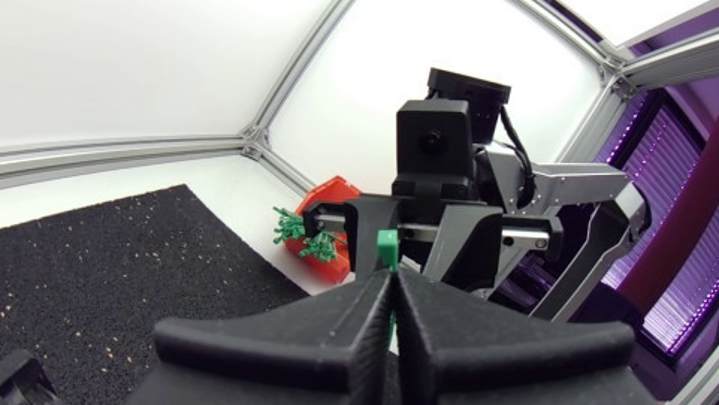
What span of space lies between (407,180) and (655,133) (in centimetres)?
297.0

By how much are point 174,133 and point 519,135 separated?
802 millimetres

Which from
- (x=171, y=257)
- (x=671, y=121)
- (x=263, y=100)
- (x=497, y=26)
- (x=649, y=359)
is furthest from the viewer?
(x=649, y=359)

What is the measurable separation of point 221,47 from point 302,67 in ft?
0.955

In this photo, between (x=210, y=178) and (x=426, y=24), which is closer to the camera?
(x=210, y=178)

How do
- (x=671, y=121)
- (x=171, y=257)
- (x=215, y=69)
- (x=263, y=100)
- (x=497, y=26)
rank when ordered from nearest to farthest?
(x=171, y=257) < (x=215, y=69) < (x=497, y=26) < (x=263, y=100) < (x=671, y=121)

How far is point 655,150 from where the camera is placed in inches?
77.21

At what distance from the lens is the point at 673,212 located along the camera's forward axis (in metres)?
1.716

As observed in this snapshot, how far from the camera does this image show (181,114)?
61.2cm

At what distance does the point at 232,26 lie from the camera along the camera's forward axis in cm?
56.4

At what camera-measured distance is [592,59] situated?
26.20 inches

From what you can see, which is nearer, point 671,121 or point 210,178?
point 210,178

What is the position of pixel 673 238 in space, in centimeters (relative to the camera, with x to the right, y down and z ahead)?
(218.3, 29.8, 161.5)

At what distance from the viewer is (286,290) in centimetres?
50.1

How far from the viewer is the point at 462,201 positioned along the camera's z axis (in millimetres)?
189

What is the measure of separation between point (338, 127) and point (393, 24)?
0.308m

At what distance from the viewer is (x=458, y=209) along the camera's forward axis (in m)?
0.174

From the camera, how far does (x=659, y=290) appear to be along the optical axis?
5.428 feet

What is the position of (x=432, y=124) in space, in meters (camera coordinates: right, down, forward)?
(0.043, -0.046, 0.194)

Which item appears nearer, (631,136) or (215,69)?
(215,69)

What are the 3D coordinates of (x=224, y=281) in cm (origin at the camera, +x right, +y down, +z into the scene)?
(-18.6, 11.0, 43.4)

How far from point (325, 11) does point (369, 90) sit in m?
0.250

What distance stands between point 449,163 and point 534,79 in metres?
0.708
